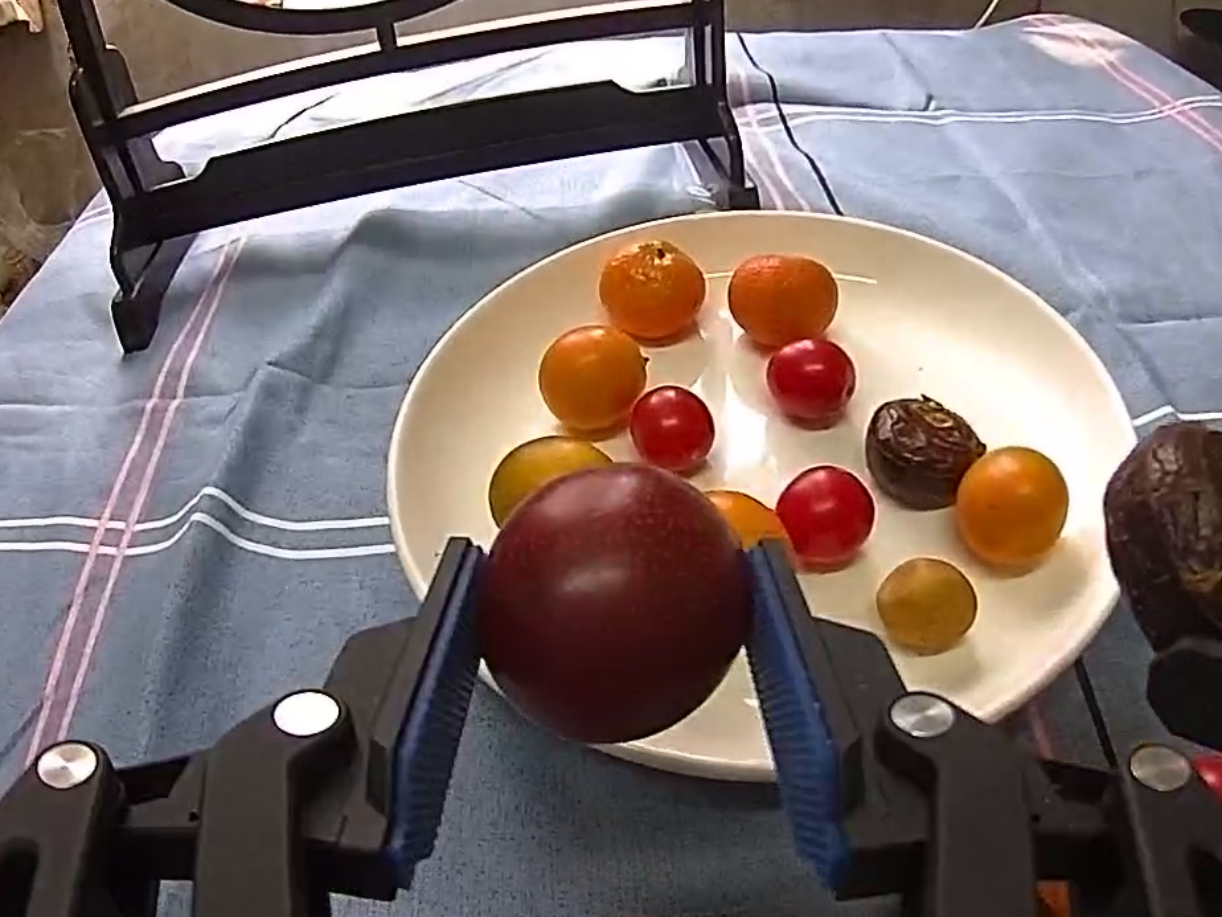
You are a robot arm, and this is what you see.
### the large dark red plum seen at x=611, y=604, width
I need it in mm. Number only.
39

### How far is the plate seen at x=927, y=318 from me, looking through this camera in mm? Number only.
325

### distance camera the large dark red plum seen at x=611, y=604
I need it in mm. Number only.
100

